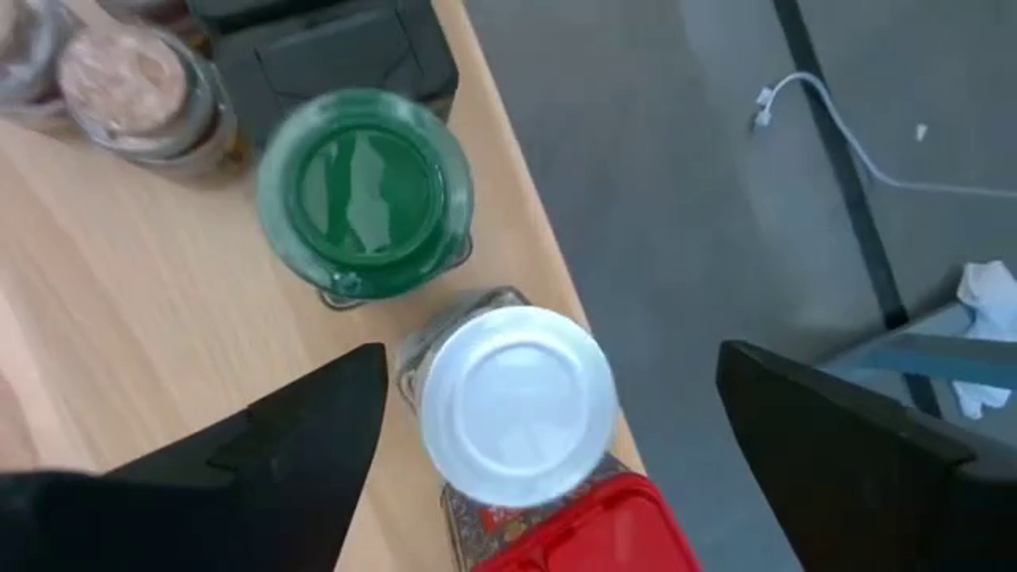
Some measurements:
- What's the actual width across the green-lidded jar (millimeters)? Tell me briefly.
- Roughly 44 mm.
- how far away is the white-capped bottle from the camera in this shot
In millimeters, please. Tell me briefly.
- About 113 mm.
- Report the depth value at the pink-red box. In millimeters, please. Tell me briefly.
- 144 mm or so.
